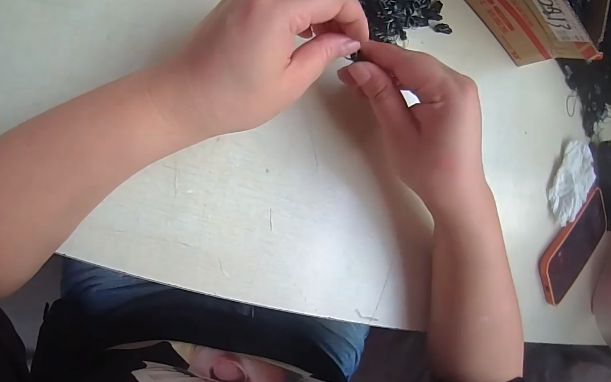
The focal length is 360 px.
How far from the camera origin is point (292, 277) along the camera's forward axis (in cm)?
25.4

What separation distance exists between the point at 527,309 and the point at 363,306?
0.237 m

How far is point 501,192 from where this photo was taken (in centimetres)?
32.3

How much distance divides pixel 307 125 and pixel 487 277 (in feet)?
0.558

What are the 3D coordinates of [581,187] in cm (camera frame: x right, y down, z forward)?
(33.9, -1.2, 34.0)

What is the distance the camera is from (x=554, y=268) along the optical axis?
0.336m

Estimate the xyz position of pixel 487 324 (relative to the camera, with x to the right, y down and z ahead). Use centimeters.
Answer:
(14.1, 9.9, 23.4)

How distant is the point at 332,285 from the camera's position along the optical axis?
26.4 centimetres

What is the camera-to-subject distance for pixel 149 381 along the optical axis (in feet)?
0.573

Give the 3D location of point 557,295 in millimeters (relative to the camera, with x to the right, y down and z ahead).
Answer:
(314, 119, 345)

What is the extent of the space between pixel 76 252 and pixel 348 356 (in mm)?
377

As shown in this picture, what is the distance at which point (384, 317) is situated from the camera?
0.281 m

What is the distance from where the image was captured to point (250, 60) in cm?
15.1

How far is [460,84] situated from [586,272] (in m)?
0.394

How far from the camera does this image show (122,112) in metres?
0.156

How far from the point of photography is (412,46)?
27.5cm

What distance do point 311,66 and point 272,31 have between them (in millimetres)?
38

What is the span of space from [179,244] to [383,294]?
16.6 centimetres
